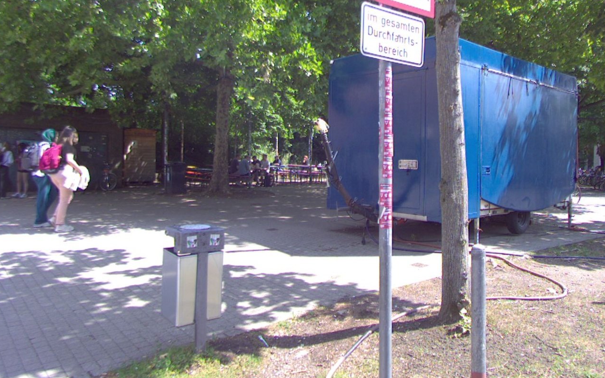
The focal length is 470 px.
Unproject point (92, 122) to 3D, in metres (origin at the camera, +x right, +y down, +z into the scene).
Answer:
(-8.28, -2.55, 19.02)

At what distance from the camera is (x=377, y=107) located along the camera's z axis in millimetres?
7490

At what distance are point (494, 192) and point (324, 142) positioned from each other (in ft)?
9.53

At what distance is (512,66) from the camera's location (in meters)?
7.54

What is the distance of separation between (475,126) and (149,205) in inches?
350

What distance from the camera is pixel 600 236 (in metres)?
8.44

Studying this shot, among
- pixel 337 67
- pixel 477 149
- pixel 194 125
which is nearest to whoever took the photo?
pixel 477 149

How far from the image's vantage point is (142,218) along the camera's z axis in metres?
9.47

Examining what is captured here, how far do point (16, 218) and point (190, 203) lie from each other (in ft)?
15.2

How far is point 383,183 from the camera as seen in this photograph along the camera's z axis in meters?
7.43

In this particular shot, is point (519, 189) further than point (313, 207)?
No

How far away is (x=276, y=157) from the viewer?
2606 centimetres

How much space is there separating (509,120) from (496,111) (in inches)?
17.4

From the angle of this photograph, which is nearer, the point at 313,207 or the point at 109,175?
the point at 313,207

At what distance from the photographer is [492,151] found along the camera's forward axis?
284 inches

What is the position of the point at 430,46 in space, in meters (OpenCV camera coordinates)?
(0.63, -0.68, 2.29)

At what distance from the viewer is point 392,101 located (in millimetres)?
7241

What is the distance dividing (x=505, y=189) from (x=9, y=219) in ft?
28.8

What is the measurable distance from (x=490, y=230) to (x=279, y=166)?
17931 millimetres

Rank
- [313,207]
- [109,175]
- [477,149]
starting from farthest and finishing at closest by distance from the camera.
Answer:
[109,175], [313,207], [477,149]

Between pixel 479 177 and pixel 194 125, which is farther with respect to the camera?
pixel 194 125

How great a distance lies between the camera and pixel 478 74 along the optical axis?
22.6ft

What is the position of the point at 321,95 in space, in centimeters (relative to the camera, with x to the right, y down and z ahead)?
(42, -190, 993)
